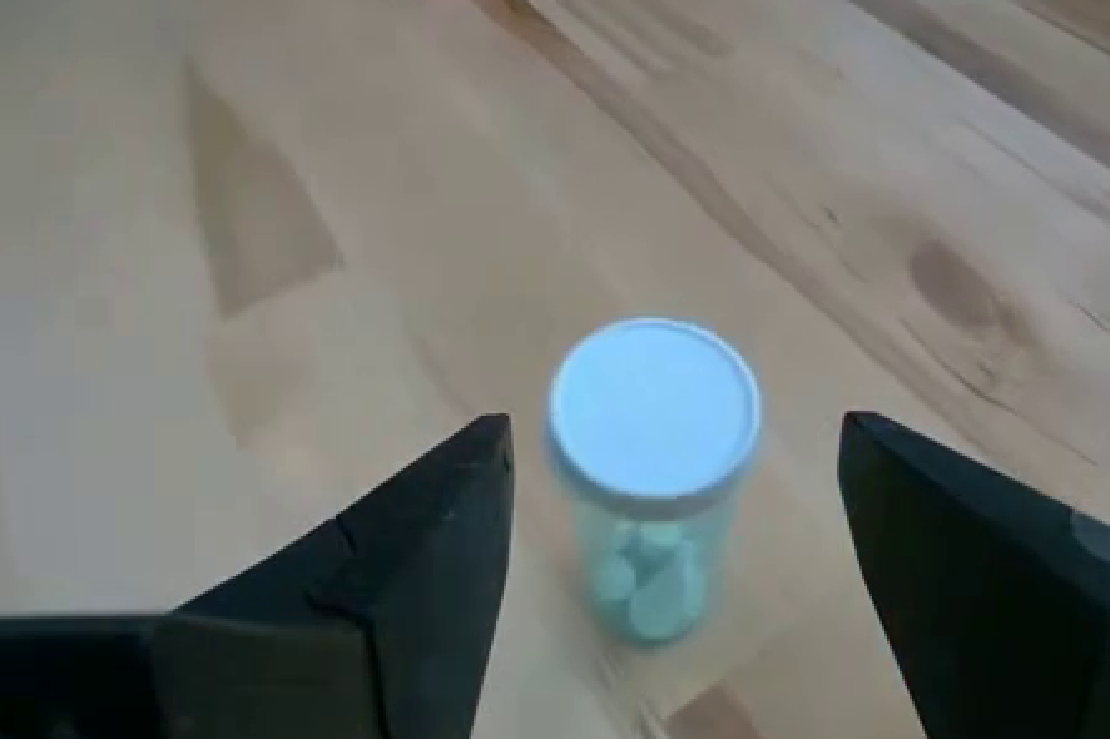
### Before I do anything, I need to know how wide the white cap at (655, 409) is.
0.026 meters

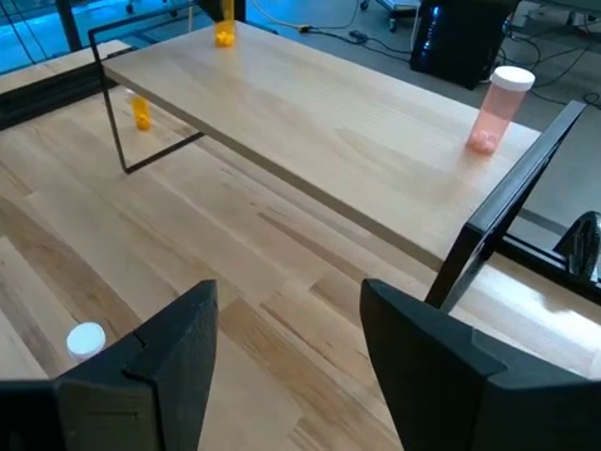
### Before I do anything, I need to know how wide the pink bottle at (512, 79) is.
0.024 meters

